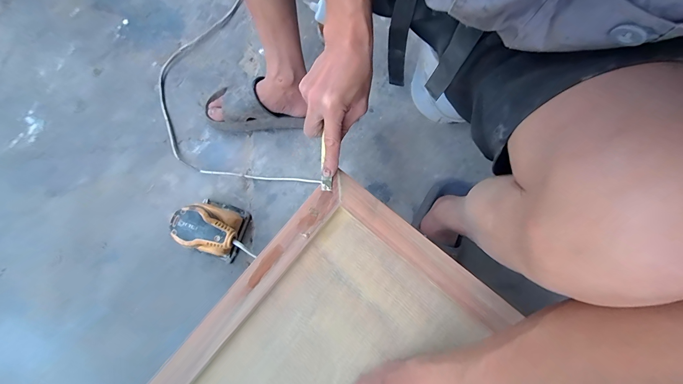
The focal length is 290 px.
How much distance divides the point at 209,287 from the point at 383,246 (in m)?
0.41

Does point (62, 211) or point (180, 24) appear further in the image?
point (180, 24)

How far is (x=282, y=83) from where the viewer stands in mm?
561

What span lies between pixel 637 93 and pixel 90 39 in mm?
1023

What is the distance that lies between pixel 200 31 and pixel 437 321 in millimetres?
813

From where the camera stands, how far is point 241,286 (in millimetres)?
361

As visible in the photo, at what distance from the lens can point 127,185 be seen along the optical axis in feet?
2.10

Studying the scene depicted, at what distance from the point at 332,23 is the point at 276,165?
35.6cm

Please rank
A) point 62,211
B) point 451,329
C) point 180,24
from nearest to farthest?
point 451,329, point 62,211, point 180,24

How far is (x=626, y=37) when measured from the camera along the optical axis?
17.6 cm

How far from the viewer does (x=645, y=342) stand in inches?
6.60

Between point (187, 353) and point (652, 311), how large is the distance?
0.42 metres

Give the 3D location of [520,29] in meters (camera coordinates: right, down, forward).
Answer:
(0.148, -0.135, 0.243)

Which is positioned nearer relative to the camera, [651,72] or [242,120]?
[651,72]

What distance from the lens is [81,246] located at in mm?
620

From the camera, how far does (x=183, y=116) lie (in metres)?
0.68

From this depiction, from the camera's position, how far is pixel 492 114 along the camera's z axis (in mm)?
278

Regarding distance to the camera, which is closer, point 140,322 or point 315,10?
point 140,322

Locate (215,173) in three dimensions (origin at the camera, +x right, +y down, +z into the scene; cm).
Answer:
(-27.7, -4.0, 64.3)

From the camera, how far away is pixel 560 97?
0.21 metres

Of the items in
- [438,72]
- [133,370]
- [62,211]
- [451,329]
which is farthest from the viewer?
[62,211]

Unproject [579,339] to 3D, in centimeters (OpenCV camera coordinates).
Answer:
(15.9, 9.9, 19.7)

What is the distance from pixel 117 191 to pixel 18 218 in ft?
0.74
